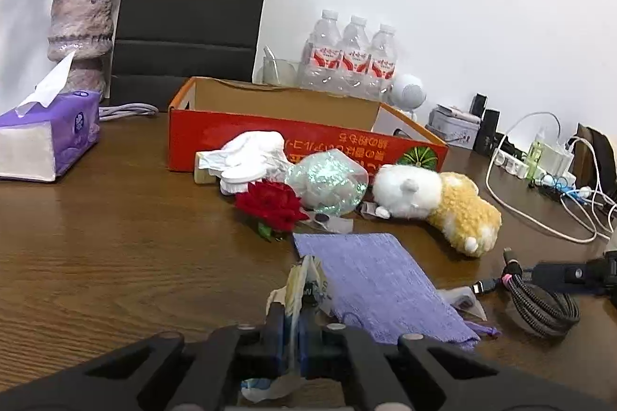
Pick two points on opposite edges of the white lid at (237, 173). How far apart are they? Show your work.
Physical span ≈ 4.2 cm
Edges: (221, 175), (266, 170)
Span in pixels = √((266 - 221)² + (175 - 170)²) = 45 px
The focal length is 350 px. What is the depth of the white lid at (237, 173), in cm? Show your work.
Distance from the camera = focal length × physical span / span in pixels = 350 × 4.2 / 45 = 32.7 cm
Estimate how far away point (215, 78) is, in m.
0.568
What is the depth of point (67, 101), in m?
0.313
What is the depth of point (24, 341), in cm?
15.3
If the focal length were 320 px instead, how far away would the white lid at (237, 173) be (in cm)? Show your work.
Distance from the camera = focal length × physical span / span in pixels = 320 × 4.2 / 45 = 29.9 cm
